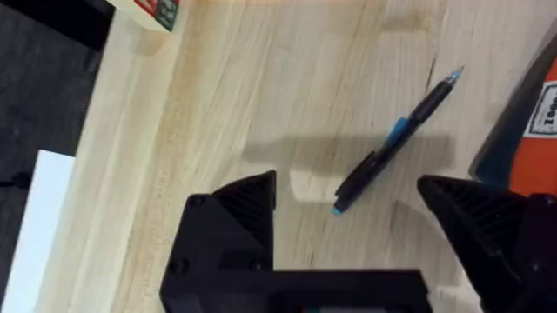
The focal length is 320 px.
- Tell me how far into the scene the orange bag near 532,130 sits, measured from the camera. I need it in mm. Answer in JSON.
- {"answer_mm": 199}
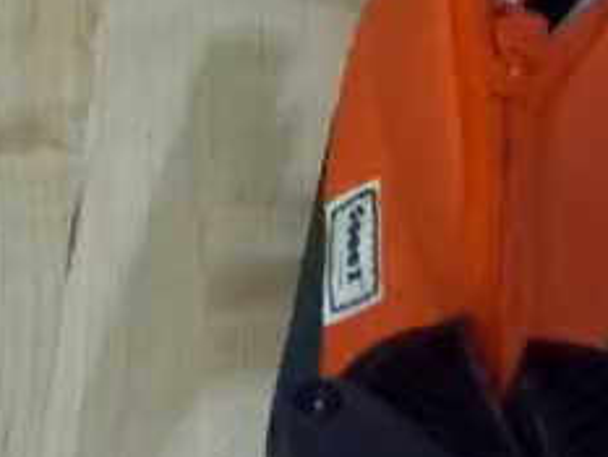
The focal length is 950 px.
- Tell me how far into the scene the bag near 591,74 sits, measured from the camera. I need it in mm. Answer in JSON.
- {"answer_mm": 222}
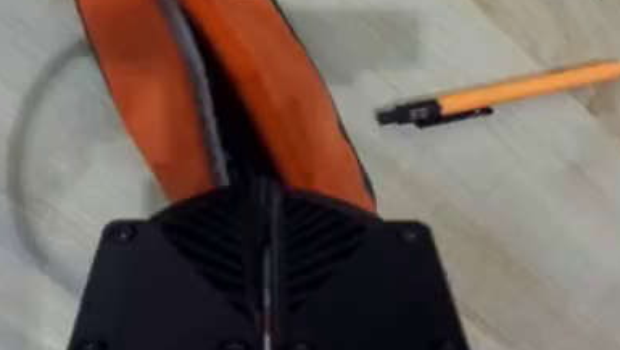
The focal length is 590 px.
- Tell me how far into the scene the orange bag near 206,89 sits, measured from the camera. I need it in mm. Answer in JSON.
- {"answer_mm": 201}
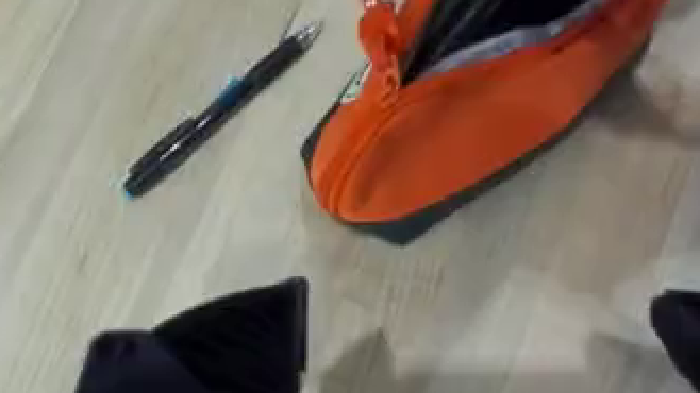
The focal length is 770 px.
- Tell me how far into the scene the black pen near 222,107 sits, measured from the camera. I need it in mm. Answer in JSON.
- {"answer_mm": 435}
